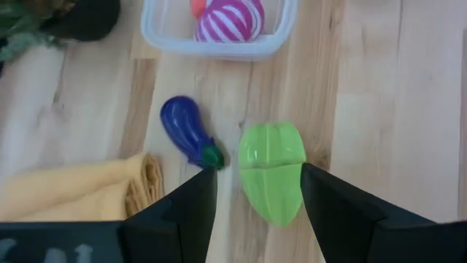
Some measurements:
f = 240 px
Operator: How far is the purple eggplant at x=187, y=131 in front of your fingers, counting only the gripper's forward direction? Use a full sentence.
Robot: In the gripper's forward direction, the gap from the tips to the purple eggplant at x=187, y=131 measures 3.5 inches.
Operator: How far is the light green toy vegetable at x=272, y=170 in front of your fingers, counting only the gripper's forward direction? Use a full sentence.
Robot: In the gripper's forward direction, the gap from the tips to the light green toy vegetable at x=272, y=170 measures 1.9 inches.
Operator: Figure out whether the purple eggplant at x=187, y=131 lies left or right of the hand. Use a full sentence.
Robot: With respect to the fingers, the purple eggplant at x=187, y=131 is located on the left.
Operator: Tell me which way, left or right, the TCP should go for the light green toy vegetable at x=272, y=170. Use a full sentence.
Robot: Horizontally, the light green toy vegetable at x=272, y=170 is offset from the gripper to the right.
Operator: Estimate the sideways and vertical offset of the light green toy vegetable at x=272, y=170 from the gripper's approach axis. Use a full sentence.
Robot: It's 0.6 inches right and 0.9 inches down in the gripper's frame.
